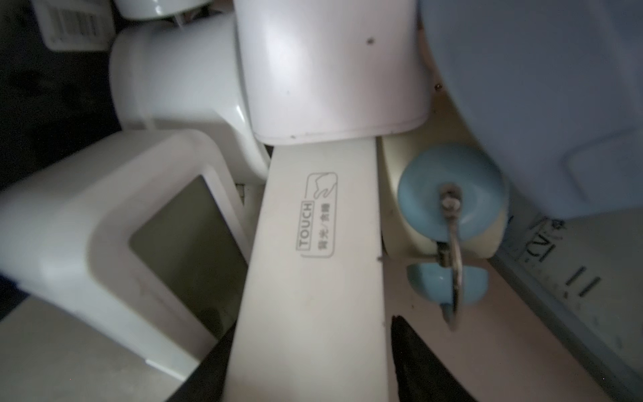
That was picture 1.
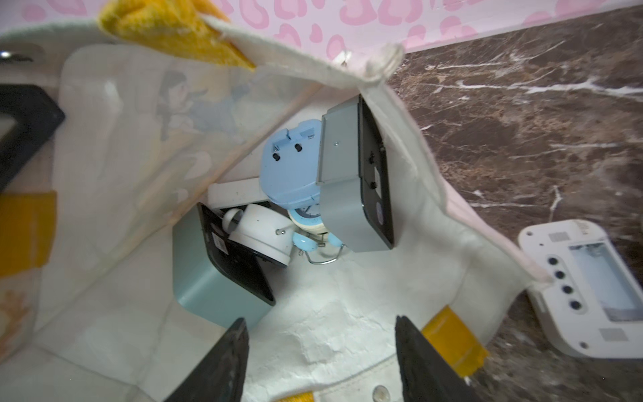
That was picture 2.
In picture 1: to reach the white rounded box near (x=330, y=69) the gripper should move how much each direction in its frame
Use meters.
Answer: 0.002 m right, 0.090 m up, 0.007 m forward
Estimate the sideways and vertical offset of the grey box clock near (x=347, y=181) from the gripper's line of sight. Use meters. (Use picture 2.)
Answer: 0.023 m right, 0.016 m up
